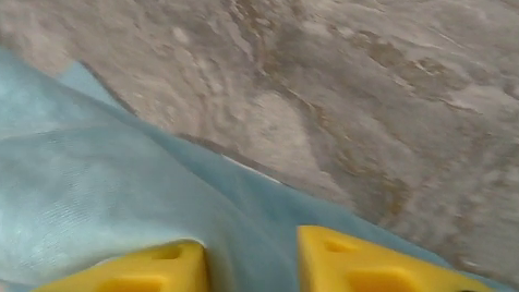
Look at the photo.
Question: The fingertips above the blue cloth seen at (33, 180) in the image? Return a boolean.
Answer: false

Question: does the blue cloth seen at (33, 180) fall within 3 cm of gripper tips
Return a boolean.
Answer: false

